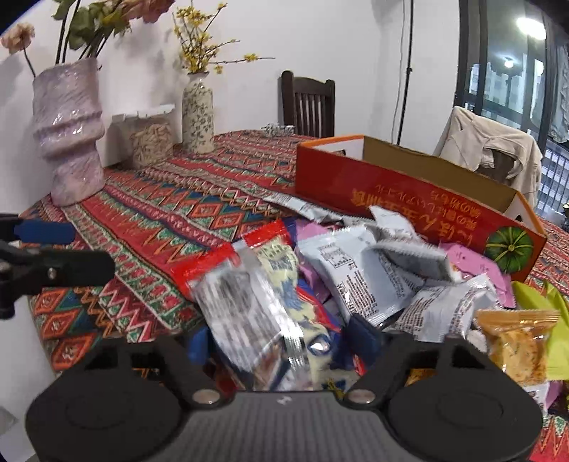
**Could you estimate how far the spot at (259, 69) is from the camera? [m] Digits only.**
0.727

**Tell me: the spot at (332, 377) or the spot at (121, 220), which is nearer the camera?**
spot at (332, 377)

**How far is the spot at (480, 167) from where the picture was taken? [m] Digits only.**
0.902

